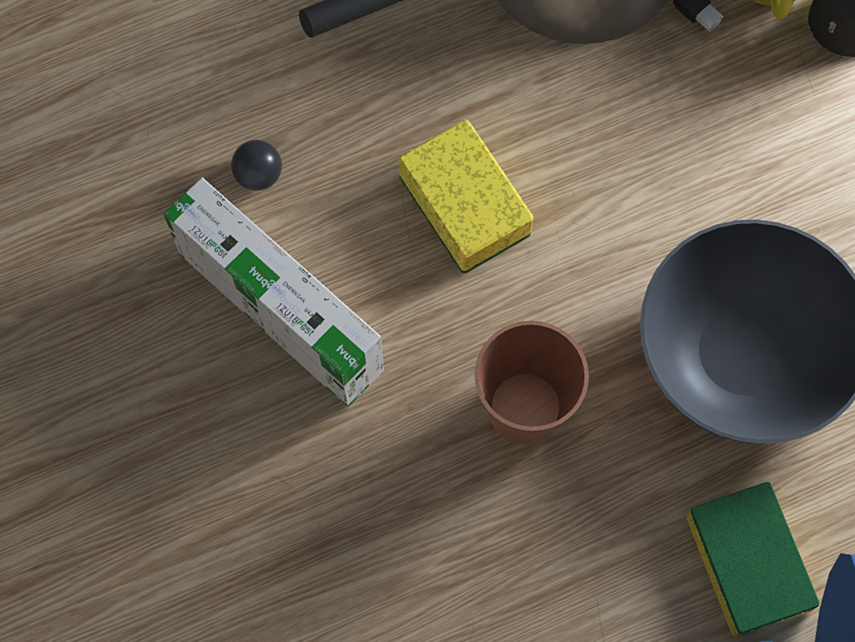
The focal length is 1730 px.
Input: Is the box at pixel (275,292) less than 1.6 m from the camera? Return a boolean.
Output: True
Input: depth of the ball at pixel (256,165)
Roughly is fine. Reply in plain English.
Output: The z-distance from the camera to the ball at pixel (256,165) is 1.3 m.
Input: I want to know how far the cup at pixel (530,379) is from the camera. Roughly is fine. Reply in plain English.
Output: Seen from the camera, the cup at pixel (530,379) lies at a depth of 1.3 m.
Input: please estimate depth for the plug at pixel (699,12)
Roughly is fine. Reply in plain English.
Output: The plug at pixel (699,12) has a depth from the camera of 1.4 m.
